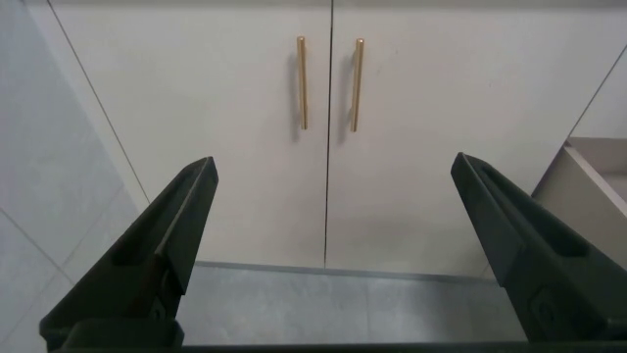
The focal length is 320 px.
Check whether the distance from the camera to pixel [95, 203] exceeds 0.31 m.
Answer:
Yes
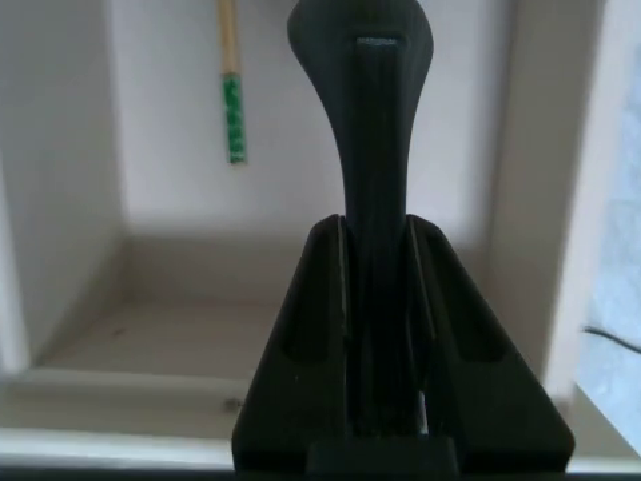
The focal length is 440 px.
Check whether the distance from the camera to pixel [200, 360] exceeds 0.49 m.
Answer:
No
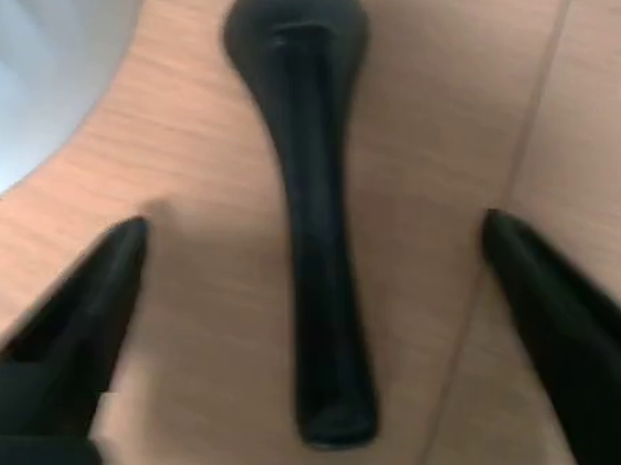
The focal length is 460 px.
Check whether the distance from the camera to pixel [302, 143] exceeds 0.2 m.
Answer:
No
